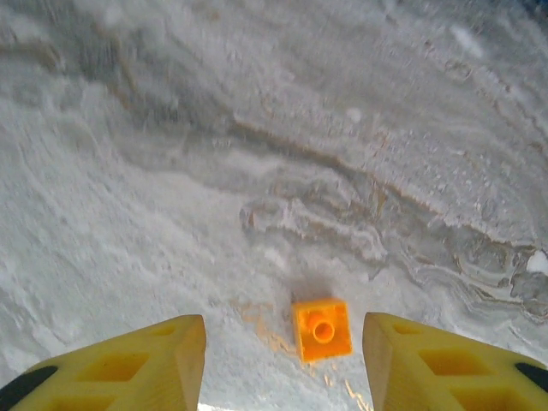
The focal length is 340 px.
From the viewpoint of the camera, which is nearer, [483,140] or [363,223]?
[363,223]

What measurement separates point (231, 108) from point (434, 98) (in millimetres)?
152

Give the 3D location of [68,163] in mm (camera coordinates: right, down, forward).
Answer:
(-132, -27, 210)

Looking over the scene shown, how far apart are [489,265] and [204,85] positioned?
0.792 feet

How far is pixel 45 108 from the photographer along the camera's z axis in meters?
0.211

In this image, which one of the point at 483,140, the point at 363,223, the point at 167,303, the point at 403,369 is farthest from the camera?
the point at 483,140

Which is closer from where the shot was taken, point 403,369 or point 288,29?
point 403,369

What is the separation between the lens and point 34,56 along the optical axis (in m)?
0.213

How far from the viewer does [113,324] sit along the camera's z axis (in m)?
0.205

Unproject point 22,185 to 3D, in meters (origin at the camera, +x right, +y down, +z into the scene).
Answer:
(-0.158, -0.013, 0.205)

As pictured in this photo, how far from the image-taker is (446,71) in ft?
0.838

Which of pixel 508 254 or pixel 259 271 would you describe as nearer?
pixel 259 271

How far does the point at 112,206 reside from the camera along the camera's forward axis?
21.1 cm

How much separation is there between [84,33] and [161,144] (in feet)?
0.293

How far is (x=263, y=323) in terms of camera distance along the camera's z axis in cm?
21.8

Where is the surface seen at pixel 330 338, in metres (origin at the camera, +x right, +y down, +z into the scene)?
(0.031, 0.080, 0.201)

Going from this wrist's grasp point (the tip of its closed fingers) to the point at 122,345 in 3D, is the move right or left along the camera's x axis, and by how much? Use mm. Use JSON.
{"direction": "left", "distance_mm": 35}

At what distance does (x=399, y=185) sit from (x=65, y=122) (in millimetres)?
228

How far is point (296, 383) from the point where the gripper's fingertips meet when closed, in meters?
0.148

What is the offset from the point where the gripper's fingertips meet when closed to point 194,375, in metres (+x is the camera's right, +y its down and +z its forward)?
(-0.022, 0.008, -0.009)

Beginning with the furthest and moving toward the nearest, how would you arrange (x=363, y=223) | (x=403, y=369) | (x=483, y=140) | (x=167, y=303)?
1. (x=483, y=140)
2. (x=363, y=223)
3. (x=167, y=303)
4. (x=403, y=369)

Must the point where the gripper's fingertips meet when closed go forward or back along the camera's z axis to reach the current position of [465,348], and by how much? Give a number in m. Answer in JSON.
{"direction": "back", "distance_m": 0.024}

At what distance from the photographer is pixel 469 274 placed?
0.242 meters

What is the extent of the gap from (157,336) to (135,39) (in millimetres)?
216

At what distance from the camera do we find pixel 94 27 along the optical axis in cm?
22.0

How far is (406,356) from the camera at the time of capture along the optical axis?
0.065 meters

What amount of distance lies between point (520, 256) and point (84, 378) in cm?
28.7
